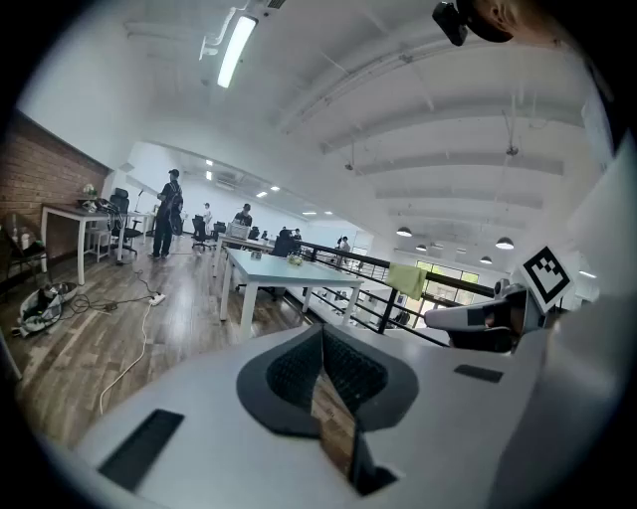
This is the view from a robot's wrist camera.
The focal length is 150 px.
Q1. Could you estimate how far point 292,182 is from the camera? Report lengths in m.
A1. around 3.39 m

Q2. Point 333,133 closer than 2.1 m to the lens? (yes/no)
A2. no

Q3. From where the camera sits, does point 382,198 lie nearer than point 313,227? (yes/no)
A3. yes

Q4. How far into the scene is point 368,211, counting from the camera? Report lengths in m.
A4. around 5.48 m

